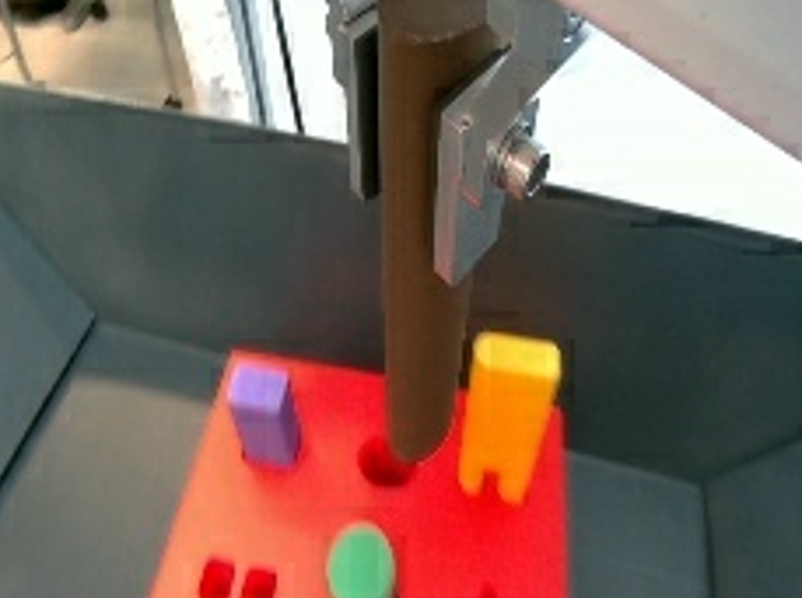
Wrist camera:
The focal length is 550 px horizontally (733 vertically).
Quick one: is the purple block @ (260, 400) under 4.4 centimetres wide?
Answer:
Yes.
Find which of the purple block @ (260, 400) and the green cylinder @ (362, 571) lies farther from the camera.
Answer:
The purple block.
